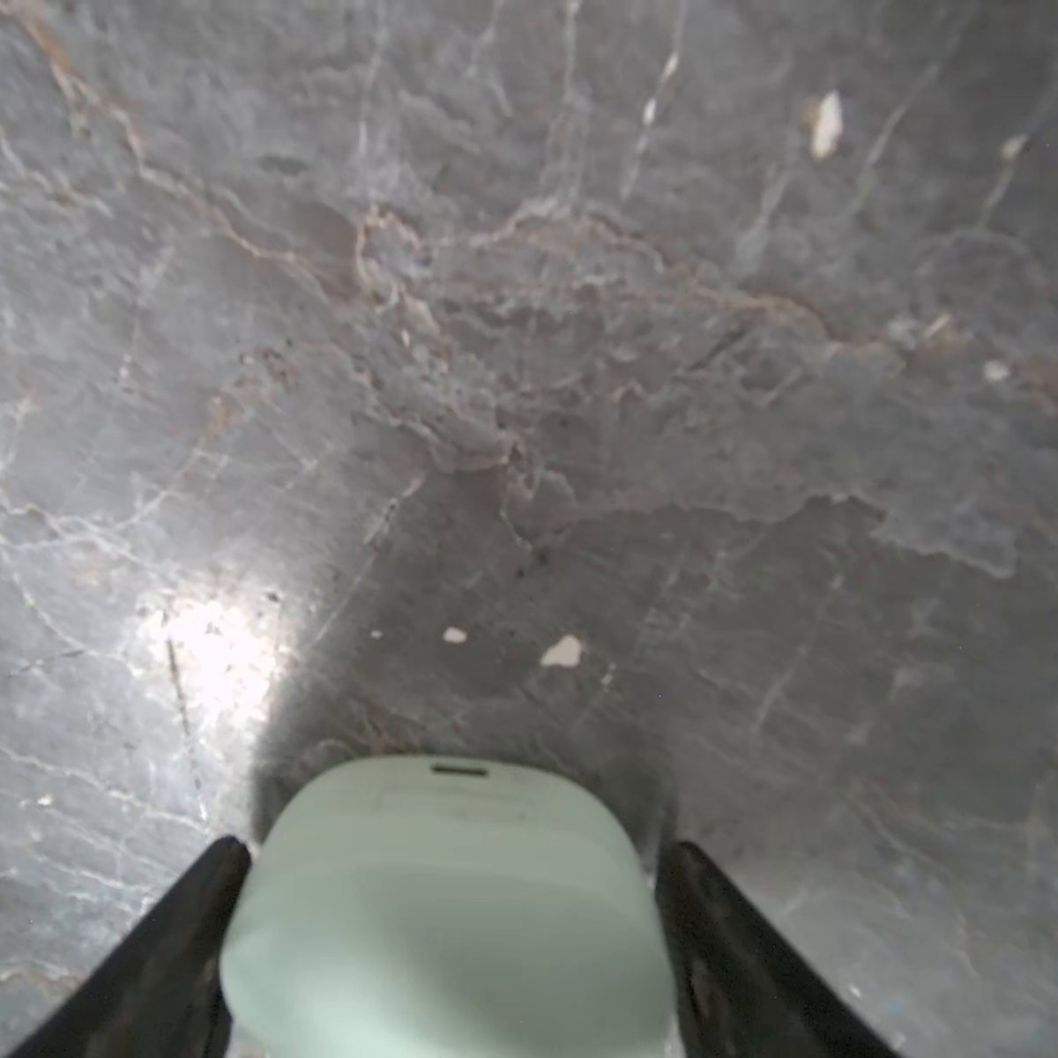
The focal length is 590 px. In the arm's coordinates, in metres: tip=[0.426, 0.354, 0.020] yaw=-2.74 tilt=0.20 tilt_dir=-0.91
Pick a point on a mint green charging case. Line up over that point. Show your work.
Mint green charging case: at (446, 933)
Spot straight below the gripper: (451, 869)
Offset right in the image ~ 0.000 m
Offset up in the image ~ 0.010 m (measured in the arm's xy plane; from this camera angle, the point appears below the landing spot)
Image right, in the arm's axes = (cos(yaw), sin(yaw)) = (cos(-2.74), sin(-2.74)) = (-0.920, -0.391)
Image up, in the arm's axes = (-sin(yaw), cos(yaw)) = (0.391, -0.920)
Move = offset right * image right + offset up * image up = 0.000 * (-0.920, -0.391) + 0.010 * (0.391, -0.920) = (0.004, -0.009) m
Goal = tip + move = (0.426, 0.354) + (0.004, -0.009) = (0.430, 0.345) m
Distance to move = sqrt(0.004**2 + (-0.009)**2) = 0.010 m
Lined up already (within 0.02 m)? 0.010 < 0.02, so yes
